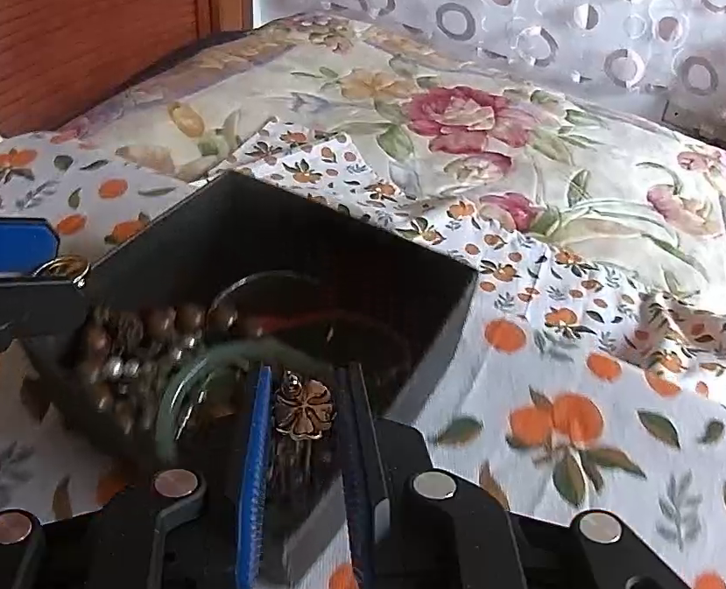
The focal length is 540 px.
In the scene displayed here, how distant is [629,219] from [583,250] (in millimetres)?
152

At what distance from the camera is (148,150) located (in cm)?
75.5

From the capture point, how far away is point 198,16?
1157mm

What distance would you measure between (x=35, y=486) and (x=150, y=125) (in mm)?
733

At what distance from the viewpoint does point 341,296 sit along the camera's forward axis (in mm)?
247

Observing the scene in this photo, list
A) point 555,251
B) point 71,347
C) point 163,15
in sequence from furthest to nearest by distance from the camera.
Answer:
point 163,15
point 555,251
point 71,347

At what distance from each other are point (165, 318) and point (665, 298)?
2.250 feet

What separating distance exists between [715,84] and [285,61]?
1.505 meters

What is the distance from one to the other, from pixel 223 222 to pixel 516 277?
1.682ft

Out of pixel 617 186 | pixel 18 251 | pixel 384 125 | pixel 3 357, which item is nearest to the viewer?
pixel 18 251

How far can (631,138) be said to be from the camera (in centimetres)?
101.8

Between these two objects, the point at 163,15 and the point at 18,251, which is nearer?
the point at 18,251

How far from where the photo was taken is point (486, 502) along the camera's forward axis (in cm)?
7.7

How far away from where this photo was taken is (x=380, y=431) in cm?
9.7

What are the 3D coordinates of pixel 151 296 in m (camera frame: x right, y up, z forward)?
(-0.093, -0.002, 0.226)

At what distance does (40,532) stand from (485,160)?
0.924 meters

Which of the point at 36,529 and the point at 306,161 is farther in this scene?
the point at 306,161

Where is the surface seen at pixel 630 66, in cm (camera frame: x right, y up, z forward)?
(98.0, 78.3, 163.9)

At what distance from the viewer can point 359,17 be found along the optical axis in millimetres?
1961

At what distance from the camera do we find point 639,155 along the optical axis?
0.974 metres

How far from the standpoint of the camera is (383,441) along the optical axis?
3.73 inches

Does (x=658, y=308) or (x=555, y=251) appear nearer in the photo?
(x=658, y=308)

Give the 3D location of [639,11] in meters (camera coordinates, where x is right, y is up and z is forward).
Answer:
(0.989, 0.936, 1.500)
